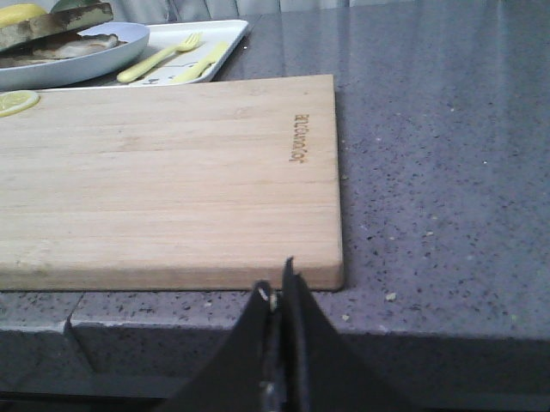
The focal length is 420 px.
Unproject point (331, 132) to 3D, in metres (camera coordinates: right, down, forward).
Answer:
(0.039, -0.042, 0.279)

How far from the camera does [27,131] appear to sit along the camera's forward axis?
1.085 feet

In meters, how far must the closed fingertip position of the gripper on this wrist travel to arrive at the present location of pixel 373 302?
0.07

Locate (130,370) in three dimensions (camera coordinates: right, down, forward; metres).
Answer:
(-0.066, 0.081, 0.197)

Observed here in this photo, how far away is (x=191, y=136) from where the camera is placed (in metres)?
0.30

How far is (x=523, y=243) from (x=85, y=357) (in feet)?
0.69

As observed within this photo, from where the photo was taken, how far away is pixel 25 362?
0.652 ft

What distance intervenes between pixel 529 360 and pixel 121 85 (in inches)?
16.97

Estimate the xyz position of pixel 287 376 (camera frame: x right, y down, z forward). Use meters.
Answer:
(0.003, 0.041, 0.097)

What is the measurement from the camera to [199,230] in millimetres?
207

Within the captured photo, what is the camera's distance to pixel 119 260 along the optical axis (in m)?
0.20

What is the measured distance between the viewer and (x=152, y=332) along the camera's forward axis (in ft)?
0.60

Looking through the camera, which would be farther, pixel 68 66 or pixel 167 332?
pixel 68 66

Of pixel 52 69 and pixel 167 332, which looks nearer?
pixel 167 332

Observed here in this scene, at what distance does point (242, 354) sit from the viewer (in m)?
0.08

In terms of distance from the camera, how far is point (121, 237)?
209 millimetres

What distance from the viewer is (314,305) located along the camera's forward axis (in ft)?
0.32

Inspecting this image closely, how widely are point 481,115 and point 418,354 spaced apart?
21.3 centimetres

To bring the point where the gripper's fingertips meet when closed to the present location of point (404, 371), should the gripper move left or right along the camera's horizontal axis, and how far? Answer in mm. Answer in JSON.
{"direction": "right", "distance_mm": 51}

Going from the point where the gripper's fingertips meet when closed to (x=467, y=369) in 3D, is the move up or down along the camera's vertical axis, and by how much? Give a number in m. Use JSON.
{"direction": "down", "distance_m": 0.037}

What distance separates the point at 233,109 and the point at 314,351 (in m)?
0.27

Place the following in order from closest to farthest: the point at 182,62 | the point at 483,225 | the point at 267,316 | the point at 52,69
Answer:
1. the point at 267,316
2. the point at 483,225
3. the point at 52,69
4. the point at 182,62

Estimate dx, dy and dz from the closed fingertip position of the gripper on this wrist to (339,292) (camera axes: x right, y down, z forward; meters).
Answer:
(0.027, 0.010, 0.069)

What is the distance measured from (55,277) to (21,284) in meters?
0.02

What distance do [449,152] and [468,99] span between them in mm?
93

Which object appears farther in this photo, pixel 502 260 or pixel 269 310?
pixel 502 260

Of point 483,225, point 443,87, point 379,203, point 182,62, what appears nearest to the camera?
point 483,225
